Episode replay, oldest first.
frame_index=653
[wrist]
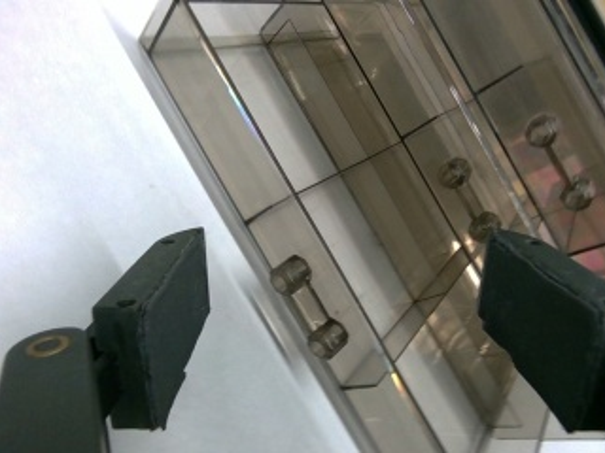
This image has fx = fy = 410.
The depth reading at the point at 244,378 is 131 millimeters.
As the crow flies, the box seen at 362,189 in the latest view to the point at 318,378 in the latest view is 90 millimeters.
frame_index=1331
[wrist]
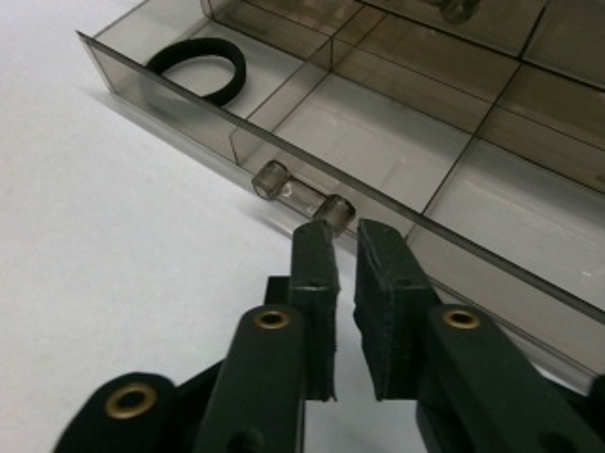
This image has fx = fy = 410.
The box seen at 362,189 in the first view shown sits 197 millimeters from the camera.
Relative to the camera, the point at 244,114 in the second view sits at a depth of 178 millimeters.
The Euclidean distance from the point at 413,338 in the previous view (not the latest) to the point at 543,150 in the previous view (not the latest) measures 100 millimeters.
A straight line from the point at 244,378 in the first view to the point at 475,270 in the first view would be 111 millimeters long.
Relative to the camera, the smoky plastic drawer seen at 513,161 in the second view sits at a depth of 162 millimeters.
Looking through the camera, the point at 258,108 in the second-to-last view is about 181 millimeters away.
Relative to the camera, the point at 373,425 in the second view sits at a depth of 114 millimeters.
